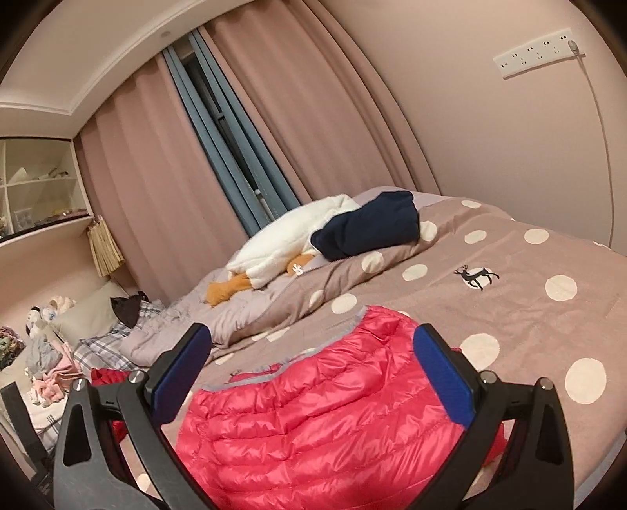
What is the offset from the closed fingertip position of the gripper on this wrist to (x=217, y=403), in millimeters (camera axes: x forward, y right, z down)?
(151, -141, 176)

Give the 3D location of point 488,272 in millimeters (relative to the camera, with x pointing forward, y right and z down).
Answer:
(386, 349, 31)

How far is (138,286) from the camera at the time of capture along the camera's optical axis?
4.863ft

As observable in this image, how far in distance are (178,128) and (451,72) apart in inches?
62.27

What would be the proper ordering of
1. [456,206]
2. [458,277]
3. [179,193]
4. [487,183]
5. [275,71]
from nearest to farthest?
[458,277]
[456,206]
[487,183]
[275,71]
[179,193]

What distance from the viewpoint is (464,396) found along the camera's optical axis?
0.197 feet

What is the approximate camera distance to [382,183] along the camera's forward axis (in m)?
1.388

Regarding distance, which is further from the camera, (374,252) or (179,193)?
(179,193)

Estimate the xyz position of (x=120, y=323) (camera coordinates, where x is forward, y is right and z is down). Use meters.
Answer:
(1.051, -1.164, 0.402)

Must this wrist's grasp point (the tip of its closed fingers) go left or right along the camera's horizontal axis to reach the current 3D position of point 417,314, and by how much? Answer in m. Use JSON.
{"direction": "right", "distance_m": 0.196}

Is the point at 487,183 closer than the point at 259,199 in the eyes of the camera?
Yes

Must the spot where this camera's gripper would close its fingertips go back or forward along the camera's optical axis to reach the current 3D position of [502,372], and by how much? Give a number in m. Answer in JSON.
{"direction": "forward", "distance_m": 0.084}

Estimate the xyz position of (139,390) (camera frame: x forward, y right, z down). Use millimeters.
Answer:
(55, -59, 45)

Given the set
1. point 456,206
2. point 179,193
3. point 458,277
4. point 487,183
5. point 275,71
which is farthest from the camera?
point 179,193

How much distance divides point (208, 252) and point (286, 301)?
3.429 feet

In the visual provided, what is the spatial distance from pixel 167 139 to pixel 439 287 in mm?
1685

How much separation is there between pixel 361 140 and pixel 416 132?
378 mm

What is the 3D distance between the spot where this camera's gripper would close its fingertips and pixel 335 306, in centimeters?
48.5

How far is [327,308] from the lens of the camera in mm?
618

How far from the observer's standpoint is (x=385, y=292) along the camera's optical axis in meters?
0.553

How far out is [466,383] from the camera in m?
0.062

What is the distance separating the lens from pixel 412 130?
1.297 m

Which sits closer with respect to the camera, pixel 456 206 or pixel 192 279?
pixel 456 206

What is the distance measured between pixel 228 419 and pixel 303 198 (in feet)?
4.107

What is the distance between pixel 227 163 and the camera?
1.310m

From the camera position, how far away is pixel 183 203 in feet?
4.485

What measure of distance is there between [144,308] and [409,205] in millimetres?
1555
